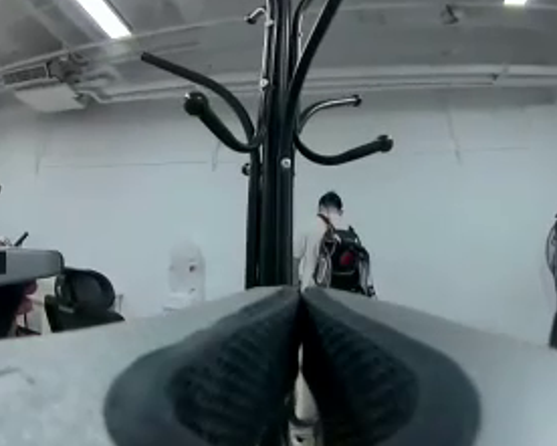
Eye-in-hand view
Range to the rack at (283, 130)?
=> Seen from the camera, the rack at (283, 130) lies at a depth of 1 foot.
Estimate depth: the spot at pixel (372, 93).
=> The camera is separated from the spot at pixel (372, 93) by 10 feet.
